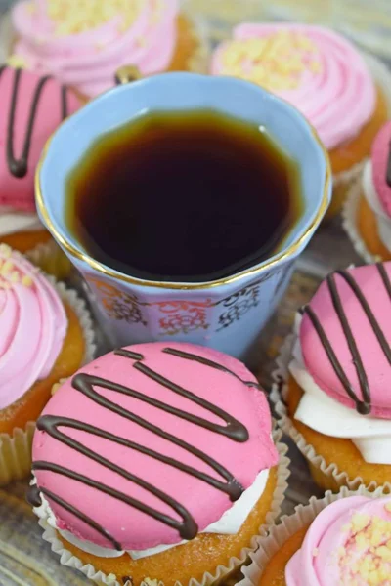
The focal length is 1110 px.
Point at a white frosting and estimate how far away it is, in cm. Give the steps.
Position in the image: (219, 525)
Opposite edges: (65, 537), (252, 508)
Size in the image = √((252 - 65)² + (537 - 508)²) = 189 px
Actual size ≈ 4.8 cm
Depth = focal length · actual size / size in the image = 1110 · 4.8 / 189 = 28.2 cm
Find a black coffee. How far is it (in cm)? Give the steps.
Position in the image: (184, 196)
Opposite edges: (68, 204), (299, 190)
Size in the image = √((299 - 68)² + (204 - 190)²) = 231 px
Actual size ≈ 6.5 cm
Depth = focal length · actual size / size in the image = 1110 · 6.5 / 231 = 31.2 cm
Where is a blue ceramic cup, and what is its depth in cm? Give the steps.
Position in the image: (186, 302)
Opposite edges: (177, 73), (197, 343)
Size in the image = √((197 - 177)² + (343 - 73)²) = 271 px
Actual size ≈ 7.3 cm
Depth = focal length · actual size / size in the image = 1110 · 7.3 / 271 = 29.9 cm
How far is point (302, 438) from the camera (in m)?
0.307
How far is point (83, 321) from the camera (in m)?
0.330
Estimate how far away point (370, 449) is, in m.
0.294
